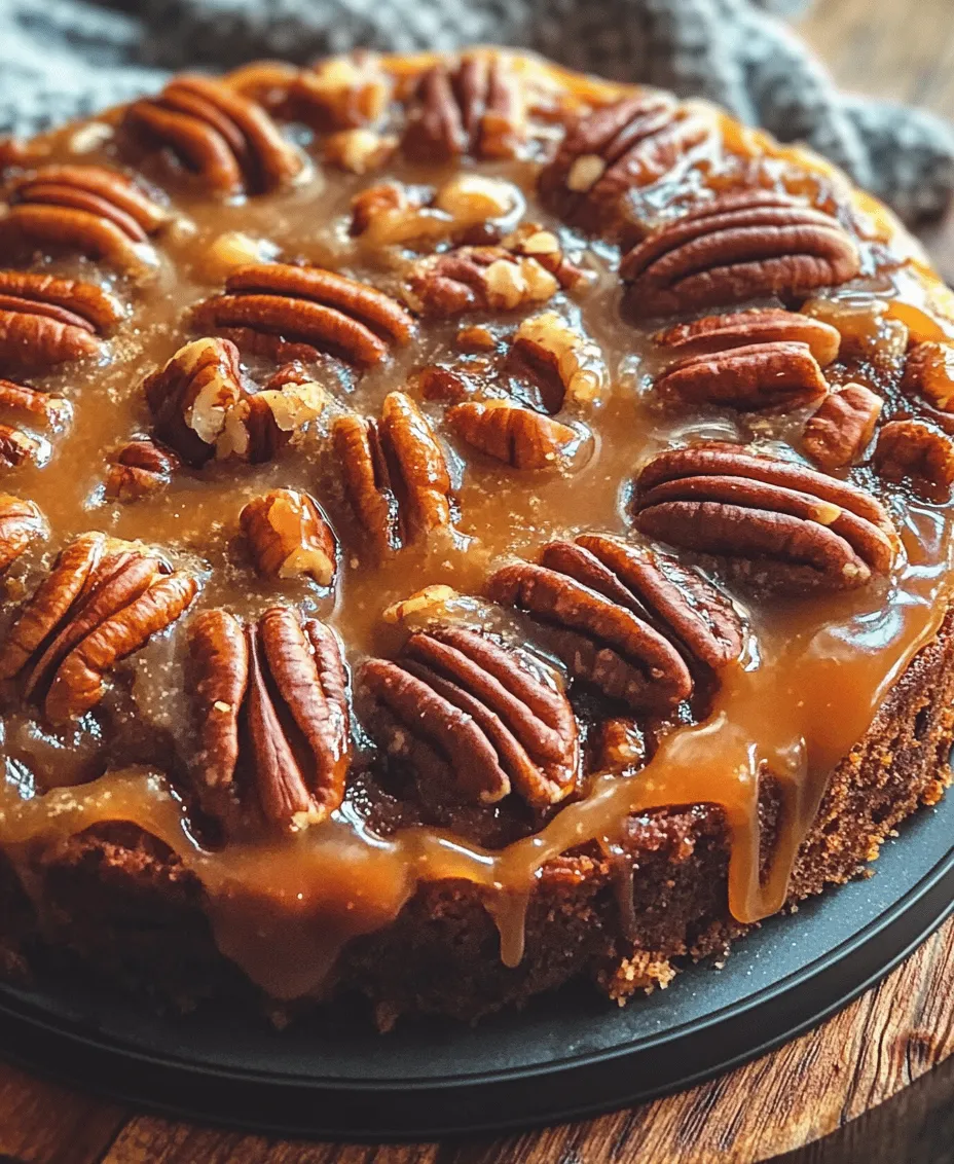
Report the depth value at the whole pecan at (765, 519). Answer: 25.9 centimeters
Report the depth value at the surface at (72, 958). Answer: 26.0 centimeters
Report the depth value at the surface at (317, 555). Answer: 26.2 centimeters
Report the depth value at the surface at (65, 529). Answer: 27.1 centimeters
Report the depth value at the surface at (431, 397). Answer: 28.3 centimeters
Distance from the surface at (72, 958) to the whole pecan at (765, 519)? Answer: 10.8 centimeters
